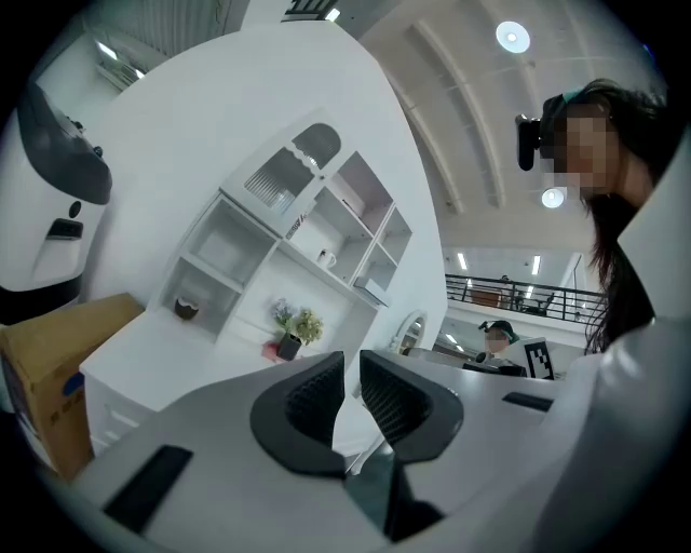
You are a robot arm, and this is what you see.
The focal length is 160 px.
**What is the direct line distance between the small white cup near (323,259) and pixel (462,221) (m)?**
6.55

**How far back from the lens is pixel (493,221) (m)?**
4.47

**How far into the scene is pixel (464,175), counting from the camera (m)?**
4.04

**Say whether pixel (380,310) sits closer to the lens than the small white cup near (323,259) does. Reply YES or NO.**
NO

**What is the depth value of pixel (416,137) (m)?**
3.79

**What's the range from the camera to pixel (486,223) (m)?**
4.68

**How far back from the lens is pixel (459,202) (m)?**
4.93

